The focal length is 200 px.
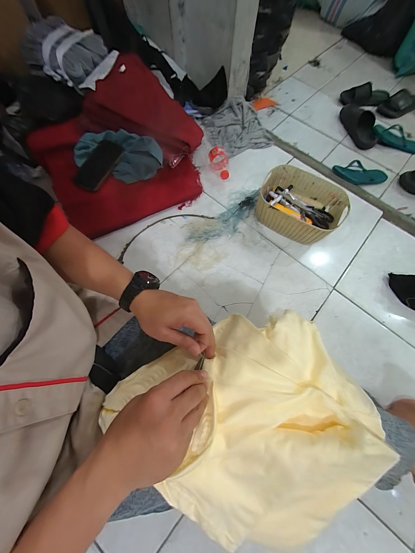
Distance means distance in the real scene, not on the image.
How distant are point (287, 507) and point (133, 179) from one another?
2.550ft

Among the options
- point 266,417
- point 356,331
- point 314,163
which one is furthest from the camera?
point 314,163

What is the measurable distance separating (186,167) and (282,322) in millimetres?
553

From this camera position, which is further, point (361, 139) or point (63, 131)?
point (361, 139)

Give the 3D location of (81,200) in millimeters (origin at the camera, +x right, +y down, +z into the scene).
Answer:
(-385, -231, 603)

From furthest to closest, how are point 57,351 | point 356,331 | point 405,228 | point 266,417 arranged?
point 405,228 > point 356,331 > point 266,417 > point 57,351

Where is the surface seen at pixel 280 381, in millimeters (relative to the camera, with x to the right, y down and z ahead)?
(103, 149, 279)

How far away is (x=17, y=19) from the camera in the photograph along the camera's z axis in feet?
1.95

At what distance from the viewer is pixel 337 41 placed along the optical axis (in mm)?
1279

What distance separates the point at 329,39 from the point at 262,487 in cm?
228.6

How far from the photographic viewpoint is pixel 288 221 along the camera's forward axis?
0.57 metres

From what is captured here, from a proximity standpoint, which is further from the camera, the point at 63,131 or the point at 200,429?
the point at 63,131

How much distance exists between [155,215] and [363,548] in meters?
0.95

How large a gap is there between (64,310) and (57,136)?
0.66 meters

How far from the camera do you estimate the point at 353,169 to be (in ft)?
2.79

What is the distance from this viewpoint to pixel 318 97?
106.8cm

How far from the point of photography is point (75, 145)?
0.59 m

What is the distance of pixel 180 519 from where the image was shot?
0.41 metres

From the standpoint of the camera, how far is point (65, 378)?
0.777ft

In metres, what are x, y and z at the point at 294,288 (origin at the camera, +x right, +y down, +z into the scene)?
(0.268, 0.036, 0.605)

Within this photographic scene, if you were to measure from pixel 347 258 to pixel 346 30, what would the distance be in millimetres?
1682

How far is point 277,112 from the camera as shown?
1044 millimetres
